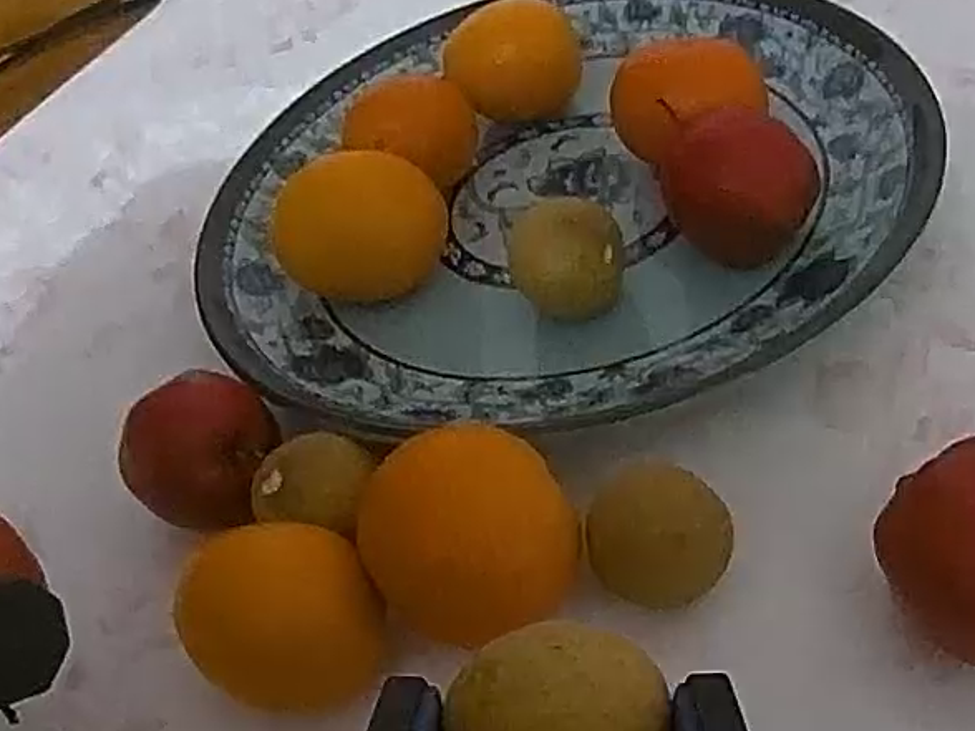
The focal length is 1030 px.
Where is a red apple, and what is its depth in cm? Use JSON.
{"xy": [196, 441], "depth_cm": 18.1}
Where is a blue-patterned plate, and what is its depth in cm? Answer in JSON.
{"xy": [463, 352], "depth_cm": 20.8}
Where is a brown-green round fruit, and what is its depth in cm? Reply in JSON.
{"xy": [556, 718], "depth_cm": 11.0}
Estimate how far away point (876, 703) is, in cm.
14.7
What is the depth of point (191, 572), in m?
0.159
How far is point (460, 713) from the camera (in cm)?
11.5
